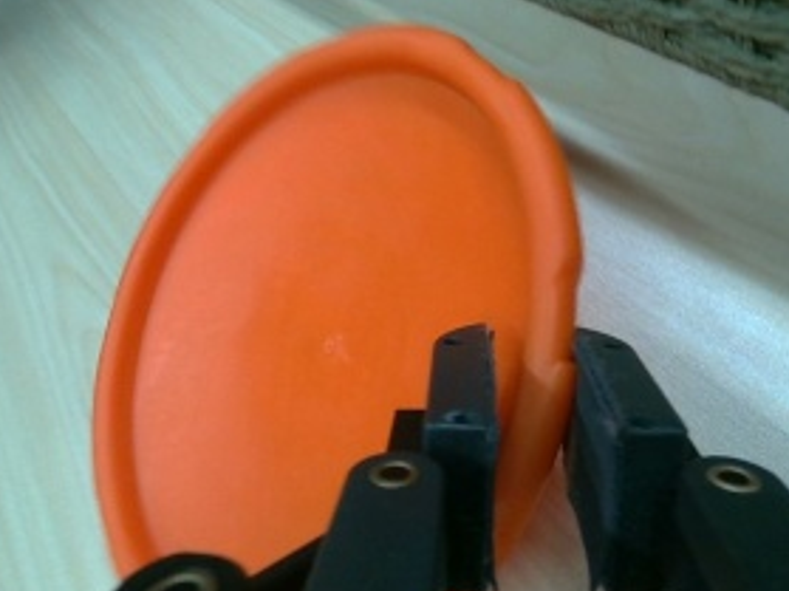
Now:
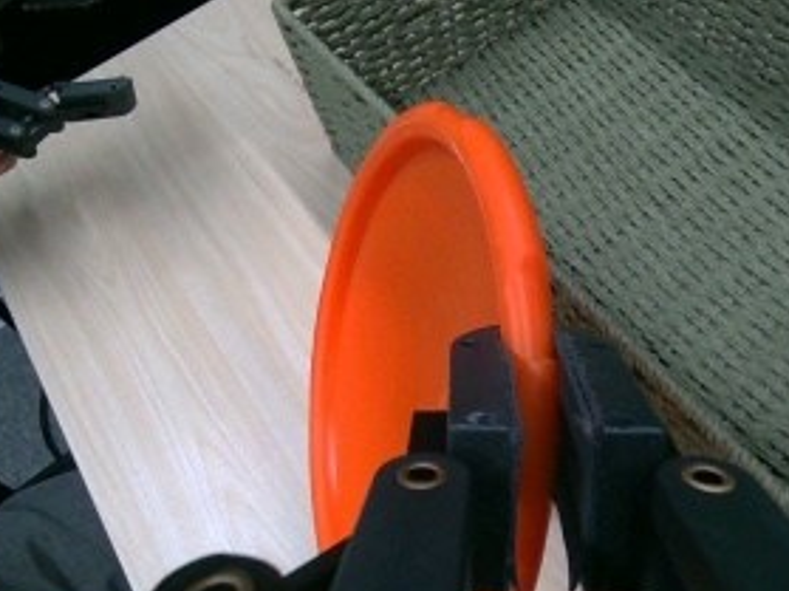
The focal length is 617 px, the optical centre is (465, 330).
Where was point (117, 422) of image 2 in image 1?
out of view
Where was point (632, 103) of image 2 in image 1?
out of view
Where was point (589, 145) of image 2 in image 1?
out of view
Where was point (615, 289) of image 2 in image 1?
out of view
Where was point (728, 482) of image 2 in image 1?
on the gripper
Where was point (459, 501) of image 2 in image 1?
on the gripper
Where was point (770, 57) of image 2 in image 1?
out of view
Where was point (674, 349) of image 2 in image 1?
out of view
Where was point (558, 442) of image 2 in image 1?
on the gripper
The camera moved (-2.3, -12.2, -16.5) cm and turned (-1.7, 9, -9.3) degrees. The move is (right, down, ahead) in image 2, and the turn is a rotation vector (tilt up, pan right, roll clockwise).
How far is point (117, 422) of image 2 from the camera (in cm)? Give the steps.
Match in image 1: out of view, so can't triangulate
Depth ≈ 37.9 cm
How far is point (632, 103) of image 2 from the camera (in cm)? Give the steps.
Match in image 1: out of view, so can't triangulate
Depth ≈ 42.8 cm
